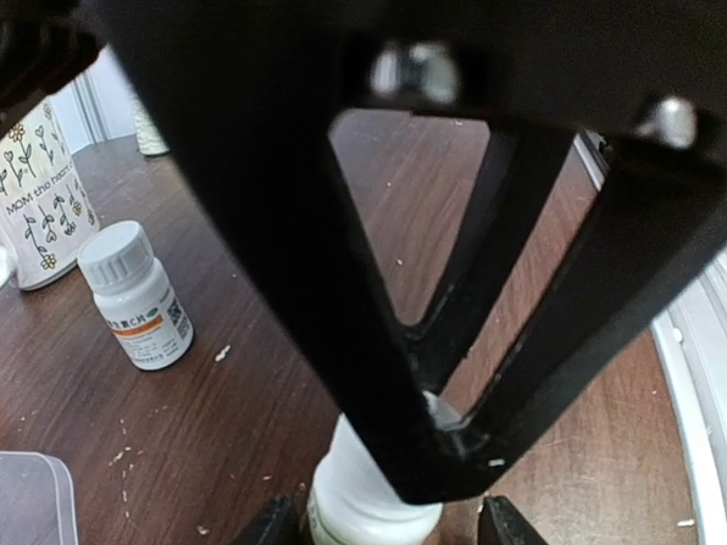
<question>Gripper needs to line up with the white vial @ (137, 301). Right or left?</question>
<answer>Left</answer>
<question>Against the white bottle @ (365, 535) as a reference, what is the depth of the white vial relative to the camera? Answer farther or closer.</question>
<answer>Farther</answer>
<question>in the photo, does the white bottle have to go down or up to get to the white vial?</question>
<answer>Up</answer>
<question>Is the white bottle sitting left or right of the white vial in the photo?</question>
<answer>Right</answer>
